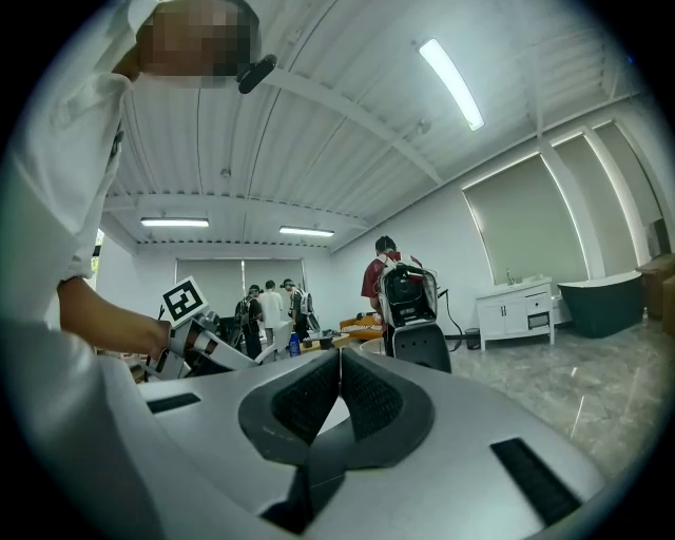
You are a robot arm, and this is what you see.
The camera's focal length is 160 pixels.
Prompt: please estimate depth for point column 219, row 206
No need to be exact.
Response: I'd say 7 ft.

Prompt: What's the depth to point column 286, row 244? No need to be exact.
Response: It's 15 ft away.

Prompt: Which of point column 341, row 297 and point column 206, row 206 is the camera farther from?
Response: Point column 341, row 297 is the farther one.

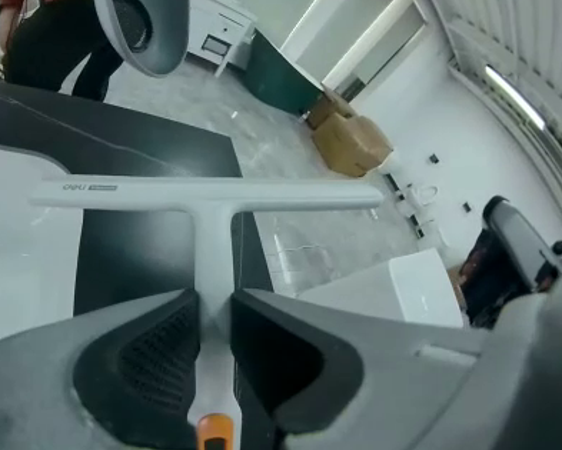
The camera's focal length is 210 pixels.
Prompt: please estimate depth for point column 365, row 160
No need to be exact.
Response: I'd say 9 ft.

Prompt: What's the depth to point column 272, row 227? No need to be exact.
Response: It's 5 ft away.

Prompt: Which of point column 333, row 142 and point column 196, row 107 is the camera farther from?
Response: Point column 333, row 142 is the farther one.

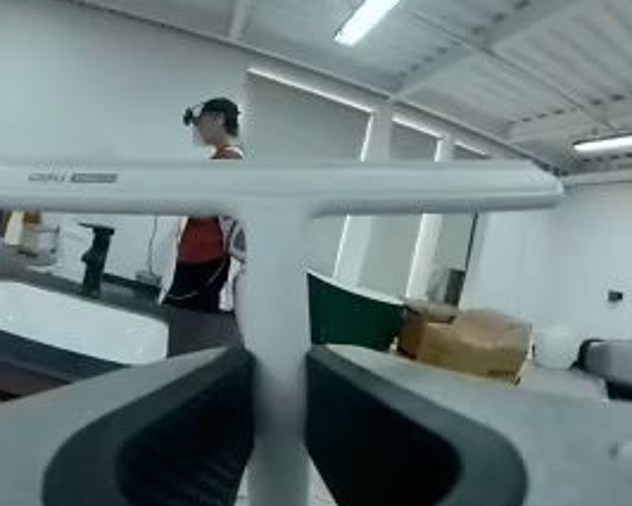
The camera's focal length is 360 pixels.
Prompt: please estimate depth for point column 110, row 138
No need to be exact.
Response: I'd say 11 ft.

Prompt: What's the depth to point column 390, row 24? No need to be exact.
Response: It's 9 ft away.

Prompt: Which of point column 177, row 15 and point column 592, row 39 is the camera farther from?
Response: Point column 177, row 15 is the farther one.

